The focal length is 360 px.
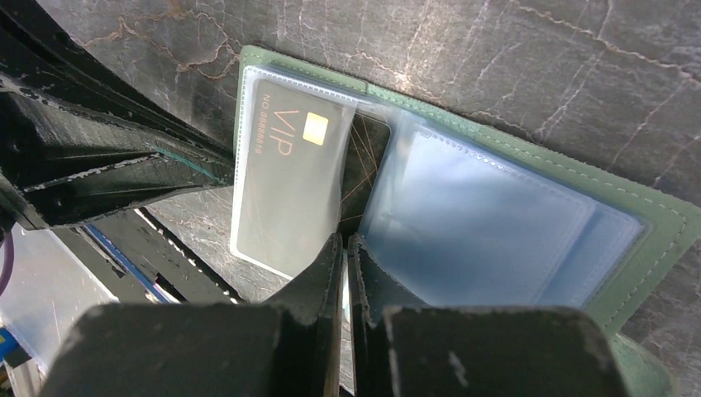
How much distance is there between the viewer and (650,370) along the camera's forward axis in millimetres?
113

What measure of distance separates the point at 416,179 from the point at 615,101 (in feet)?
0.194

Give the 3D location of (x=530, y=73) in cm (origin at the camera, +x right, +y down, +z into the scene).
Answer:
(5.3, -3.7, 10.3)

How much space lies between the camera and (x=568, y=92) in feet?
0.328

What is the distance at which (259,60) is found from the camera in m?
0.152

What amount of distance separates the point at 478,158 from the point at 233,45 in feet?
0.377

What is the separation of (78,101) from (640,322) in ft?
0.653

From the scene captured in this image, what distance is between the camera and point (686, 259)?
99mm

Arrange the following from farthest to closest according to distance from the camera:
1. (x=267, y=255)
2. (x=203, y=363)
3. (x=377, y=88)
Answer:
(x=267, y=255), (x=377, y=88), (x=203, y=363)

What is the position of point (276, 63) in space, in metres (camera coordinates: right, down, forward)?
(-0.030, -0.056, 0.147)

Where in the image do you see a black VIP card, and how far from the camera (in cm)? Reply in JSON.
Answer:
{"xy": [285, 182], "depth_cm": 14.8}

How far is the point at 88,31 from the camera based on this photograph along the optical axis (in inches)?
8.18

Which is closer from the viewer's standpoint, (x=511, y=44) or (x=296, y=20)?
(x=511, y=44)

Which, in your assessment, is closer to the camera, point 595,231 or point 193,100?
point 595,231

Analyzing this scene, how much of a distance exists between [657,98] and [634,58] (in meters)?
0.012

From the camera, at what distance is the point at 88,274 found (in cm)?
32.6

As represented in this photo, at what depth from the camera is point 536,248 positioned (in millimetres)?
110

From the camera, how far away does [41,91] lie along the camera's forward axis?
0.114m
